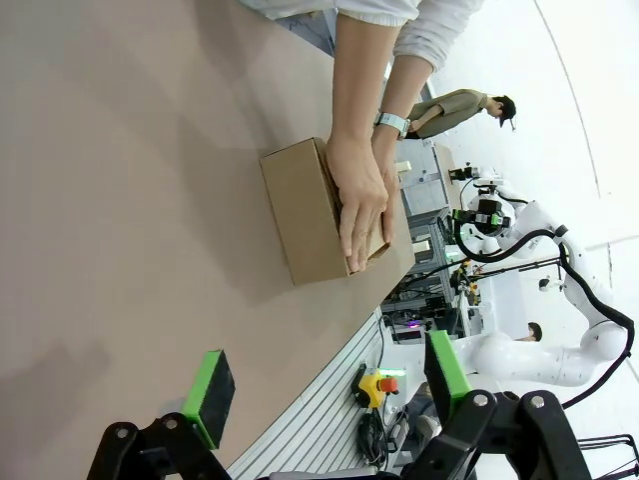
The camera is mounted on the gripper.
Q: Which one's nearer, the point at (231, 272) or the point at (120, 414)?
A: point at (120, 414)
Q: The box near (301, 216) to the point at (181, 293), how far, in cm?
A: 19.6
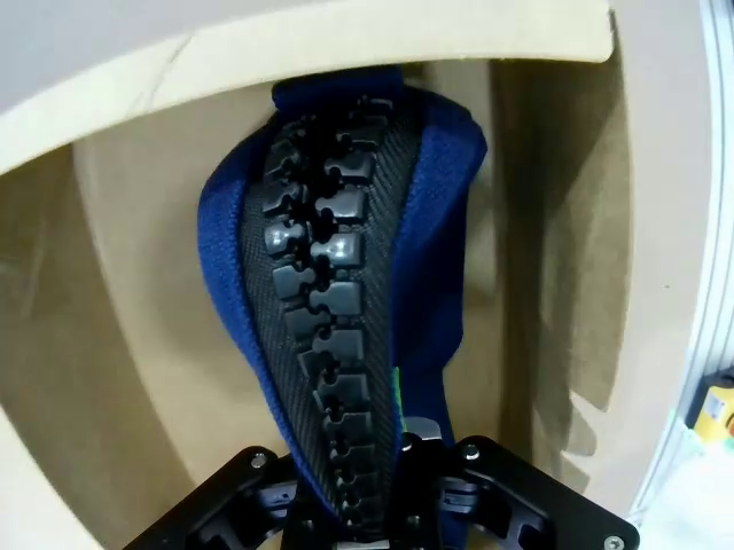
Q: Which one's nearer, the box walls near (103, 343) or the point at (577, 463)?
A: point at (577, 463)
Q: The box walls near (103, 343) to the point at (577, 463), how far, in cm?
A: 19.7
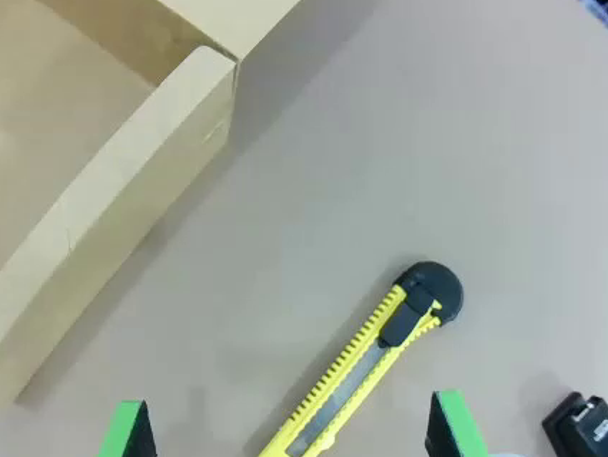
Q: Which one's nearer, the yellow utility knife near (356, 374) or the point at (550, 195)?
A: yellow utility knife near (356, 374)
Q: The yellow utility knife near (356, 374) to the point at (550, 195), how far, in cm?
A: 17.3
